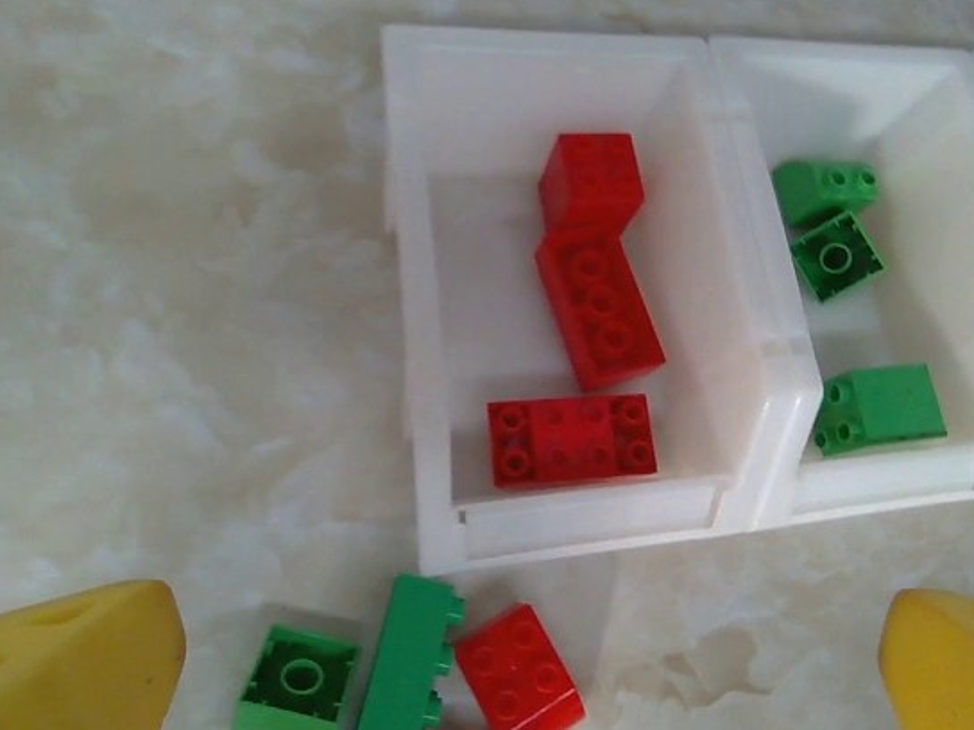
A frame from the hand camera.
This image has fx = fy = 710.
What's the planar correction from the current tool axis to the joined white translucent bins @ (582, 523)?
right: 2 cm, down: 8 cm
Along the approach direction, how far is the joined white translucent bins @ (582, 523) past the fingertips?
12 cm
